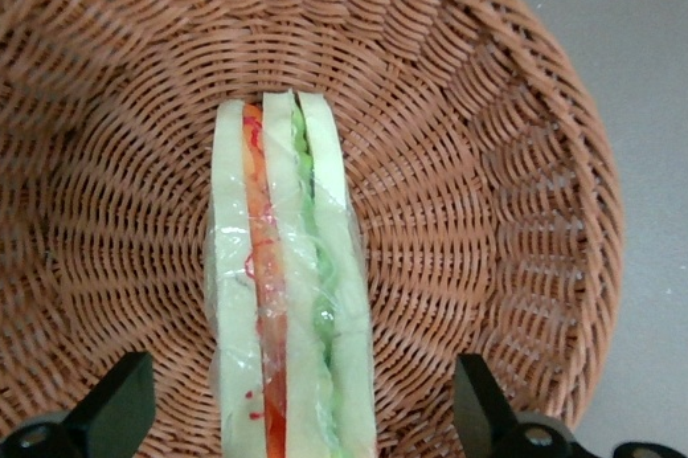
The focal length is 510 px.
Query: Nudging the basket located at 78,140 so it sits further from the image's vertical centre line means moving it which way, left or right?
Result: left
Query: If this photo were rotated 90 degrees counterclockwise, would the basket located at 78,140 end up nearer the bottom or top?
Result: bottom
